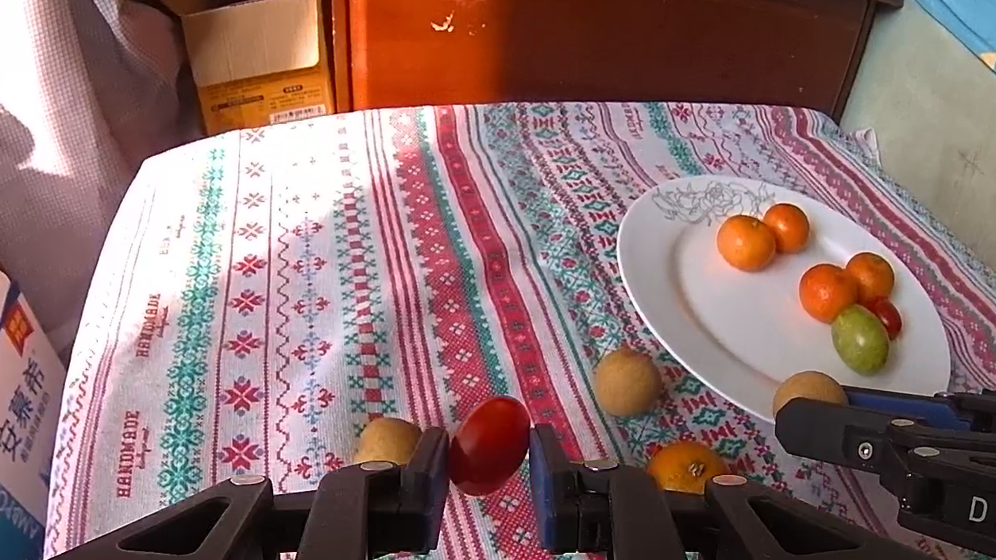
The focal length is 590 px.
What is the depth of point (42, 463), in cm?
39.7
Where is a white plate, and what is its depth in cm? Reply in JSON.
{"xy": [742, 331], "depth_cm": 27.8}
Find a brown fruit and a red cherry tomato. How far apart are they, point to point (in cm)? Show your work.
Brown fruit: pixel (627, 381), depth ≈ 23.1 cm
Red cherry tomato: pixel (491, 442), depth ≈ 14.1 cm
Gap across the image ≈ 5.4 cm
Depth gap = 23.1 − 14.1 = 9.0 cm
Distance = √(gap across the image² + depth gap²) = √(5.4² + 9.0²) = 10.5 cm
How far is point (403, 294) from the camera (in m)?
0.278
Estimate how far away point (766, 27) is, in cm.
41.2
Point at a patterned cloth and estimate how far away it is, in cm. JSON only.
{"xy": [292, 284], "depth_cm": 28.5}
